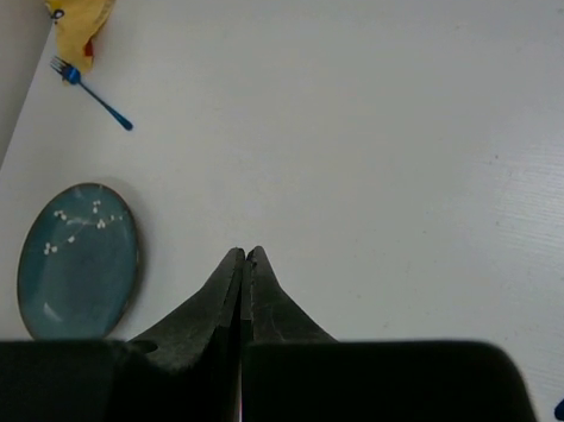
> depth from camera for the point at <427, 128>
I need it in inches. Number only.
17.4
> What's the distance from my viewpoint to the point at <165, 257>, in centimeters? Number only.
55.0
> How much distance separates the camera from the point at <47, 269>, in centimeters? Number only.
61.7
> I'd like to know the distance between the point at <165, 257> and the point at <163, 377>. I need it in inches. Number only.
20.6
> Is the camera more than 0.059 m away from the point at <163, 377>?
No
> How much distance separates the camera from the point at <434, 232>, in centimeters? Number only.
42.1
